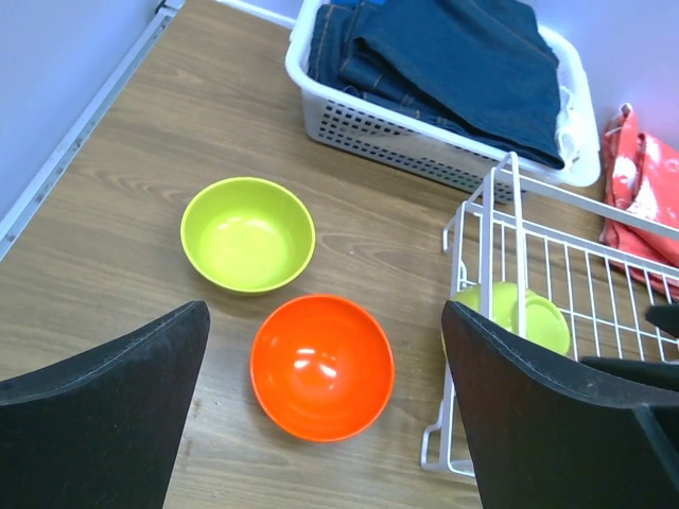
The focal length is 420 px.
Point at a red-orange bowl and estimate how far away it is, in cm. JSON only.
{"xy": [321, 357], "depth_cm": 35.0}
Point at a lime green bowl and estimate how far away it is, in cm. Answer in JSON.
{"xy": [248, 233], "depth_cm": 39.9}
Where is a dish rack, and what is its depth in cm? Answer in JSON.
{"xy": [584, 275], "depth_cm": 50.8}
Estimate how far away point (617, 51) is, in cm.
54.7
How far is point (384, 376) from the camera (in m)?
0.330
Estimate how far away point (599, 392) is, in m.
0.068
